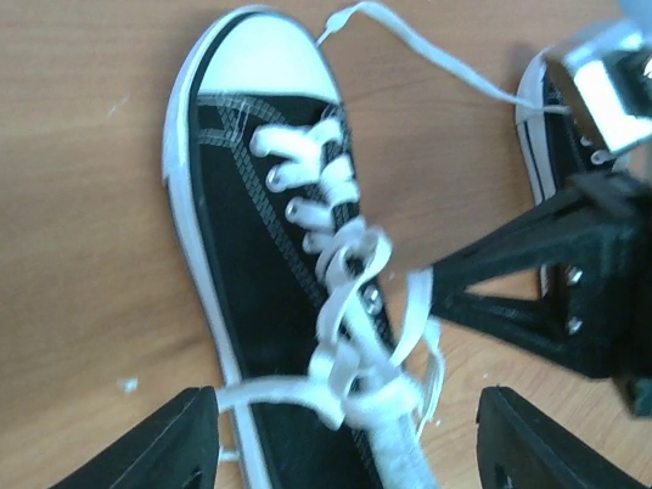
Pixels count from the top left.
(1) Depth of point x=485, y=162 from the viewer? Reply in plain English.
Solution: The distance from the camera to point x=485, y=162 comes out to 344 mm.
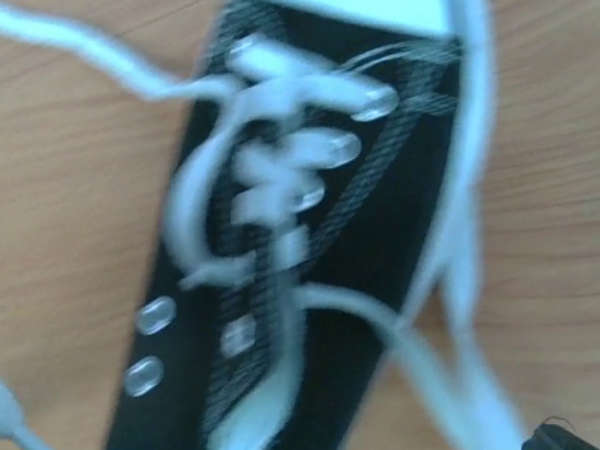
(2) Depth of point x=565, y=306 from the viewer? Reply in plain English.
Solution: The distance from the camera to point x=565, y=306 comes out to 186 mm.
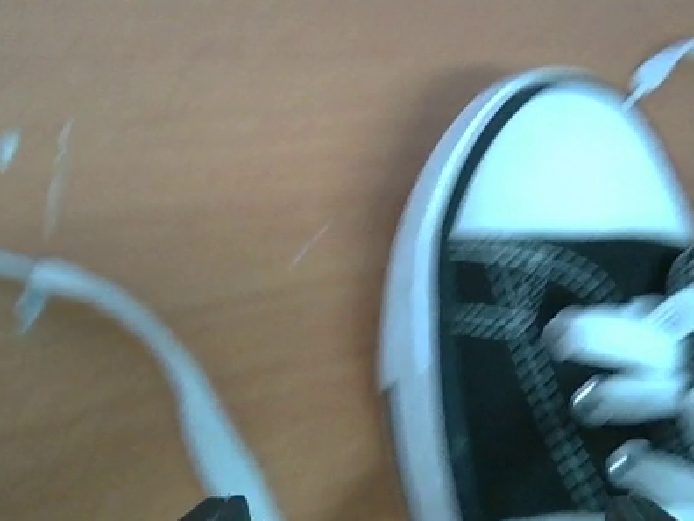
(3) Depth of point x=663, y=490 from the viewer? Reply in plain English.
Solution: The distance from the camera to point x=663, y=490 comes out to 139 mm.
